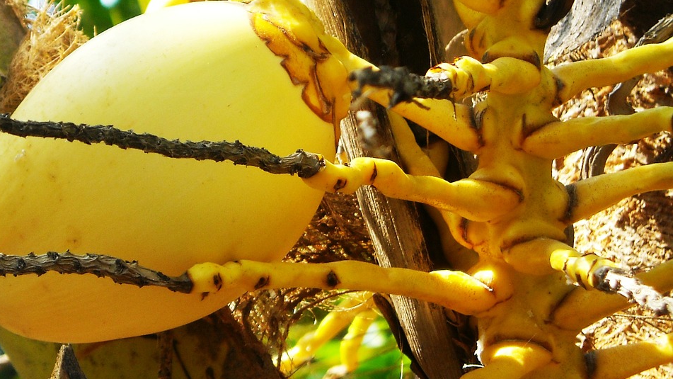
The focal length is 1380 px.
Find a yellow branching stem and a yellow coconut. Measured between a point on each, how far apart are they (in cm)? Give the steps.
Yellow branching stem: pixel (347, 280), depth ≈ 64.7 cm
Yellow coconut: pixel (135, 184), depth ≈ 66.6 cm
Offset in the image plane ≈ 11.0 cm
Depth offset = 66.6 - 64.7 = 1.9 cm
Distance = √(offset in the image plane² + depth offset²) = √(11.0² + 1.9²) = 11.2 cm
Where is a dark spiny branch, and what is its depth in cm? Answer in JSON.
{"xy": [88, 135], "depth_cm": 55.8}
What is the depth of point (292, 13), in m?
0.74
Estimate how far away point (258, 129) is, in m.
0.69
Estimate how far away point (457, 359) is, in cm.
75.8
